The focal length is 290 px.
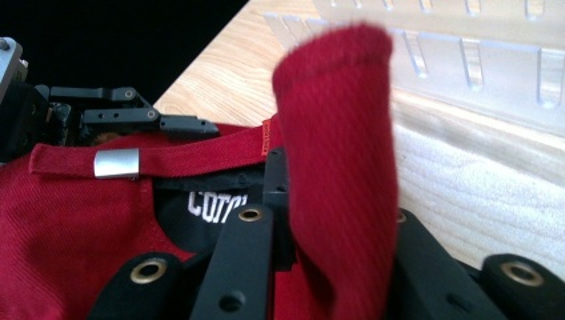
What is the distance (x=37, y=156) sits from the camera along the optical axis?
14.2 centimetres

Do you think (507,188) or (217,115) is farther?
(217,115)

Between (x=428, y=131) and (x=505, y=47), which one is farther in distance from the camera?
(x=428, y=131)

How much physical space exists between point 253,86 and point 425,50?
0.755 ft

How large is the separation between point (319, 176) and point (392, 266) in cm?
2.6

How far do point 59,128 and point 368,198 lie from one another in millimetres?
196

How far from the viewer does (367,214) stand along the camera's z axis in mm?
62

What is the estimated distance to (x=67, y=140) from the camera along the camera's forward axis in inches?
6.83

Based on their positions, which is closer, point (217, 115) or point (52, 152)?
point (52, 152)

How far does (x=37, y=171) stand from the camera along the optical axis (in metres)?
0.14

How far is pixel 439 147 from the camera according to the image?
21.2cm

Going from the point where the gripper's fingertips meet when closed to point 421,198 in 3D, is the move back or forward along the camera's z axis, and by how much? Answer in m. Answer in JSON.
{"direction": "forward", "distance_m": 0.088}

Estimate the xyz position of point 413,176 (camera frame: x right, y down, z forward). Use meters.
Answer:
(0.096, 0.012, 0.211)

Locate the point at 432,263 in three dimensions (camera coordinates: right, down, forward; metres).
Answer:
(0.033, 0.023, 0.063)

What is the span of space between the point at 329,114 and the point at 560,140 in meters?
0.20

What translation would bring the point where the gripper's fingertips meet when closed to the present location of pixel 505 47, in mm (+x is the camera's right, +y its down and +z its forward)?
(109, -66, 39)

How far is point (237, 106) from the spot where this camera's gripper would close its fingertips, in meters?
0.28

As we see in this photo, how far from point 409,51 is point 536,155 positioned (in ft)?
0.34

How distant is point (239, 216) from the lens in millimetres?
80

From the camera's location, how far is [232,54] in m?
0.46

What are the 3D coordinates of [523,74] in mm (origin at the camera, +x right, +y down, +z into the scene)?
(131, -47, 156)

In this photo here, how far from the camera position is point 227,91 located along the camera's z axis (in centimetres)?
41.0

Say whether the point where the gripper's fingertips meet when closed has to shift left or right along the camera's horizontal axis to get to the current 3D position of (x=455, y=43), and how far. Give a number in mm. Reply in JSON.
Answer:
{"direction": "right", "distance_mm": 94}

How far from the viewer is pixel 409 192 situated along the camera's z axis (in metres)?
0.21

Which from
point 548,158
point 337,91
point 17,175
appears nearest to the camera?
point 337,91

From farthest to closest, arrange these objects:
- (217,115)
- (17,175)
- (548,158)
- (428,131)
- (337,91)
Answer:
(217,115), (428,131), (548,158), (17,175), (337,91)
